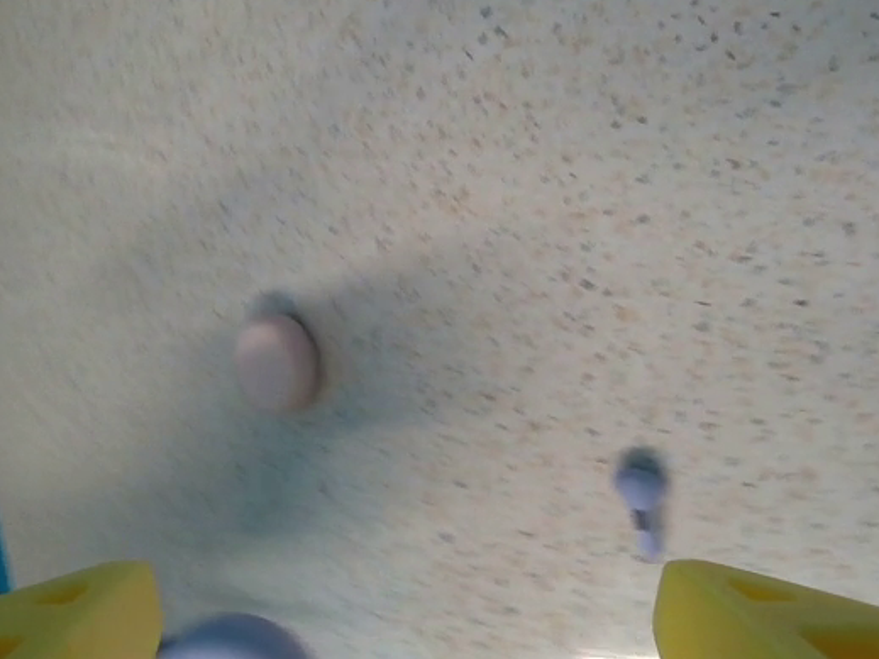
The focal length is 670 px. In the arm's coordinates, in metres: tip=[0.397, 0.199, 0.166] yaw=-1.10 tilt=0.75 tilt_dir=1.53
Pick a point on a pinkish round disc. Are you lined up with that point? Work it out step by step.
Pinkish round disc: at (275, 348)
Where the gripper would land if lowered vertically: (704, 408)
Offset right in the image ≈ -0.182 m
Offset up in the image ≈ 0.009 m
Image right, in the arm's axes = (cos(yaw), sin(yaw)) = (cos(-1.10), sin(-1.10)) = (0.454, -0.891)
Image up, in the arm's axes = (-sin(yaw), cos(yaw)) = (0.891, 0.454)
Move = offset right · image right + offset up · image up = -0.182 · (0.454, -0.891) + 0.009 · (0.891, 0.454) = (-0.075, 0.166) m
Target = tip + move = (0.397, 0.199) + (-0.075, 0.166) = (0.322, 0.365) m
Length of the move = √((-0.075)² + 0.166²) = 0.182 m
Lined up (within 0.02 m)? 0.182 ≥ 0.02, so no
